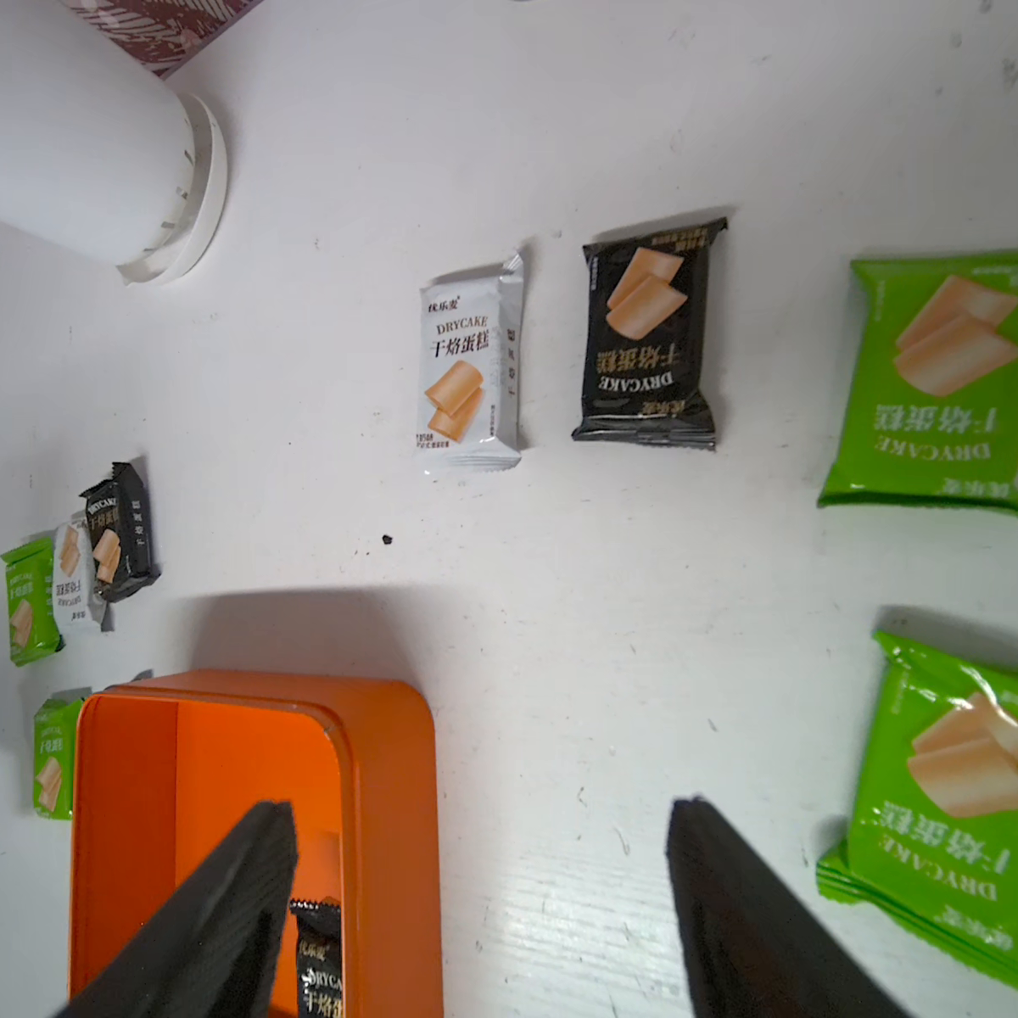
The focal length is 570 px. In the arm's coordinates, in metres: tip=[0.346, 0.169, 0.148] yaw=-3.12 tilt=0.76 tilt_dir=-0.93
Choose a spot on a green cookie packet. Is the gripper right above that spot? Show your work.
Green cookie packet: at (945, 853)
Going straight down, the gripper lands at: (655, 697)
Offset right in the image ≈ 0.080 m
Offset up in the image ≈ -0.032 m
Image right, in the arm's axes = (cos(yaw), sin(yaw)) = (cos(-3.12), sin(-3.12)) = (-1.000, -0.022)
Image up, in the arm's axes = (-sin(yaw), cos(yaw)) = (0.022, -1.000)
Move = offset right × image right + offset up × image up = 0.080 × (-1.000, -0.022) + (-0.032) × (0.022, -1.000) = (-0.081, 0.030) m
Goal = tip + move = (0.346, 0.169) + (-0.081, 0.030) = (0.265, 0.199) m
Length of the move = √((-0.081)² + 0.030²) = 0.086 m
Lined up (within 0.02 m)? 0.086 ≥ 0.02, so no
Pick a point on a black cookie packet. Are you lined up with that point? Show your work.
Black cookie packet: at (317, 917)
Going straight down, the gripper lands at: (655, 697)
Offset right in the image ≈ -0.140 m
Offset up in the image ≈ -0.094 m
Image right, in the arm's axes = (cos(yaw), sin(yaw)) = (cos(-3.12), sin(-3.12)) = (-1.000, -0.022)
Image up, in the arm's axes = (-sin(yaw), cos(yaw)) = (0.022, -1.000)
Move = offset right × image right + offset up × image up = -0.140 × (-1.000, -0.022) + (-0.094) × (0.022, -1.000) = (0.138, 0.097) m
Goal = tip + move = (0.346, 0.169) + (0.138, 0.097) = (0.484, 0.266) m
Length of the move = √(0.138² + 0.097²) = 0.169 m
Lined up (within 0.02 m)? 0.169 ≥ 0.02, so no
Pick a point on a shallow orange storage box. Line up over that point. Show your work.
Shallow orange storage box: at (193, 744)
Going straight down, the gripper lands at: (655, 697)
Offset right in the image ≈ -0.264 m
Offset up in the image ≈ -0.048 m
Image right, in the arm's axes = (cos(yaw), sin(yaw)) = (cos(-3.12), sin(-3.12)) = (-1.000, -0.022)
Image up, in the arm's axes = (-sin(yaw), cos(yaw)) = (0.022, -1.000)
Move = offset right × image right + offset up × image up = -0.264 × (-1.000, -0.022) + (-0.048) × (0.022, -1.000) = (0.263, 0.054) m
Goal = tip + move = (0.346, 0.169) + (0.263, 0.054) = (0.609, 0.223) m
Length of the move = √(0.263² + 0.054²) = 0.268 m
Lined up before the move (within 0.02 m)? 0.268 ≥ 0.02, so no
